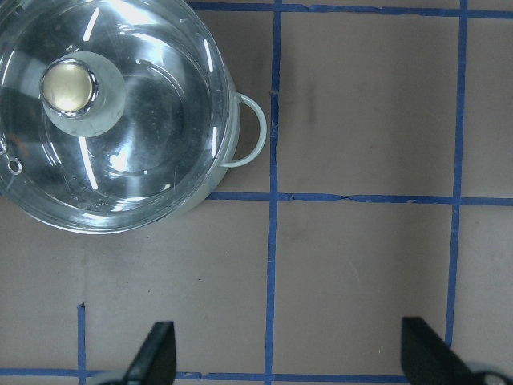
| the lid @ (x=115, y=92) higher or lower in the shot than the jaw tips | Higher |
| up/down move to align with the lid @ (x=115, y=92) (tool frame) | Up 0.12 metres |
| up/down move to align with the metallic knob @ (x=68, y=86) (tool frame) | Up 0.12 metres |
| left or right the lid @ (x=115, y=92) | Left |
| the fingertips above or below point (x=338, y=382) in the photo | Above |
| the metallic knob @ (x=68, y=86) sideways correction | Left 0.15 metres |
